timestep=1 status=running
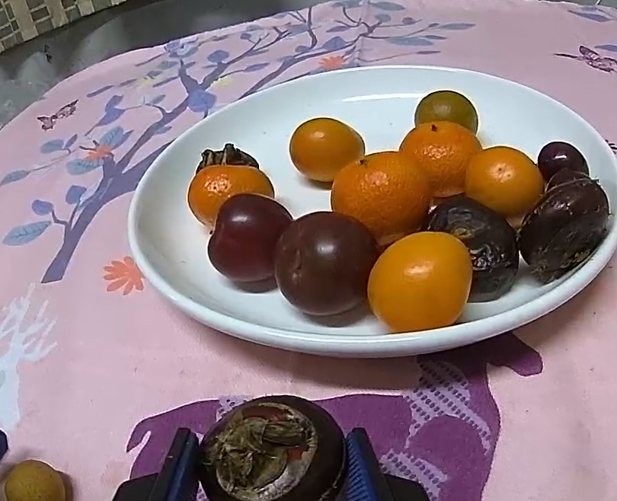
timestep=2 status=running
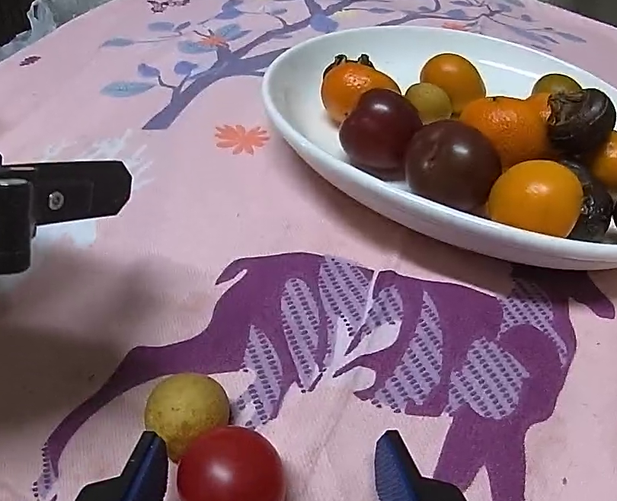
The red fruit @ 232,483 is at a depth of ten centimetres.
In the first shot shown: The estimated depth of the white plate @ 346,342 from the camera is fourteen centimetres.
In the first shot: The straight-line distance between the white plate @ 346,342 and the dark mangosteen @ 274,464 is five centimetres.
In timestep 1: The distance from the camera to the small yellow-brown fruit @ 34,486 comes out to fourteen centimetres.
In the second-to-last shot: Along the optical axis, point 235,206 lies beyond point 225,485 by nine centimetres.
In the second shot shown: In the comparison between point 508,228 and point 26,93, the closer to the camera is point 508,228.
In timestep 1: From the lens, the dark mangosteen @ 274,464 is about ten centimetres away.
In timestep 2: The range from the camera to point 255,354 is sixteen centimetres.
